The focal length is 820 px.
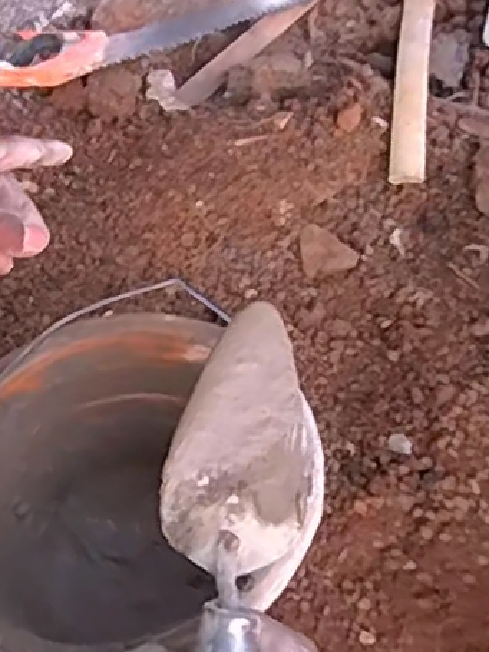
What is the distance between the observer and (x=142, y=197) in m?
0.87

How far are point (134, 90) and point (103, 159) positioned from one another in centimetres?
10.9

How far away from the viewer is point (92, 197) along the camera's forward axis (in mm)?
899

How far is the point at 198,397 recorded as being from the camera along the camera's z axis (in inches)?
17.58

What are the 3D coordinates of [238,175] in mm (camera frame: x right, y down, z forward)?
(-6, -167, 902)

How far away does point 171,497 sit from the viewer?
439 millimetres

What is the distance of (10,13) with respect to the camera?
1.10 m

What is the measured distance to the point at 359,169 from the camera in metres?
0.94

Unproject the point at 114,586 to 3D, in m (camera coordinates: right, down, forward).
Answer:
(-0.098, 0.193, 0.633)

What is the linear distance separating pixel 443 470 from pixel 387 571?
0.10 m

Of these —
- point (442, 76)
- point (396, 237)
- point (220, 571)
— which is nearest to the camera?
point (220, 571)

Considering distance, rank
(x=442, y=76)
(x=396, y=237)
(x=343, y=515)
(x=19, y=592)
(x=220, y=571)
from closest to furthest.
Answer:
1. (x=220, y=571)
2. (x=19, y=592)
3. (x=343, y=515)
4. (x=396, y=237)
5. (x=442, y=76)

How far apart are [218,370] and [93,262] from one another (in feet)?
1.31

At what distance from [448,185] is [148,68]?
0.43 meters

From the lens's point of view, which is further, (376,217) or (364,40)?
(364,40)

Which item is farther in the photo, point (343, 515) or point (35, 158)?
point (343, 515)

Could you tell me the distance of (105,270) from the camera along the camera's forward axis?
81.5 cm

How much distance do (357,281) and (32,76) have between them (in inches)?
18.07

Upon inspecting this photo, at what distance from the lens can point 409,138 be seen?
36.64 inches

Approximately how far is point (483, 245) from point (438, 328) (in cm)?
12.6

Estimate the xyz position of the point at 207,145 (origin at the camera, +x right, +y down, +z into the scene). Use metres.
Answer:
(-0.042, -0.207, 0.927)

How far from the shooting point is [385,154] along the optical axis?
37.16 inches

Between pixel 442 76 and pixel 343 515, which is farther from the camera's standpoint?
pixel 442 76
